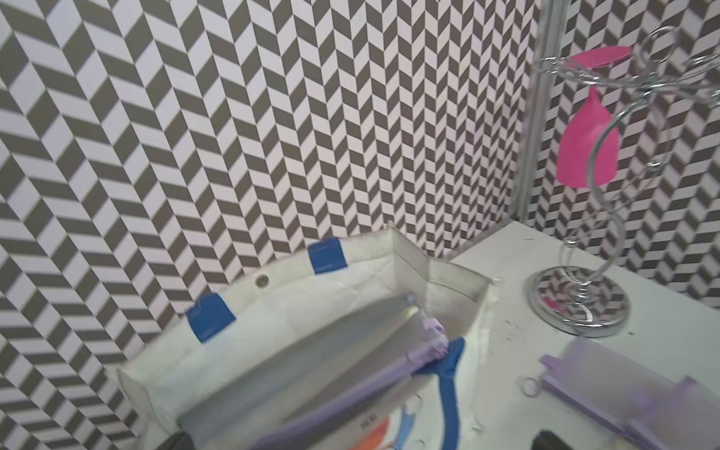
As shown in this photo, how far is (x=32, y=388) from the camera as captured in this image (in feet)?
1.178

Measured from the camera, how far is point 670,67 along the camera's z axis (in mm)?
545

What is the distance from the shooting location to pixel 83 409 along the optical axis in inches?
15.90

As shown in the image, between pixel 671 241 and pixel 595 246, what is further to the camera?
pixel 595 246

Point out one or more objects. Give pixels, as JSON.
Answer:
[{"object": "grey mesh pencil pouch", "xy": [321, 404]}]

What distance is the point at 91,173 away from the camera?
13.03 inches

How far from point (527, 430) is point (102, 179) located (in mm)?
566

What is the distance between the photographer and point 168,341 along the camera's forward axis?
0.316m

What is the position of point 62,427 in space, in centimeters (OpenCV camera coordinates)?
(-38.7, 24.6, 39.4)

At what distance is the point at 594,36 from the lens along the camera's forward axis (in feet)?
1.971

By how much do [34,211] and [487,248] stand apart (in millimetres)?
739

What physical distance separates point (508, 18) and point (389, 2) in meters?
0.256

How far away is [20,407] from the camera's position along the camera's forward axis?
35.6 cm

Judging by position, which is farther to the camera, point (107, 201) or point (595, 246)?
point (595, 246)

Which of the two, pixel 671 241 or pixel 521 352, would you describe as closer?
pixel 521 352

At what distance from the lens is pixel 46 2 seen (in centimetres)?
27.3

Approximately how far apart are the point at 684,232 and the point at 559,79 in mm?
317

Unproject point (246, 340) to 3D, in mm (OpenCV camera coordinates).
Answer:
(-124, 119, 354)
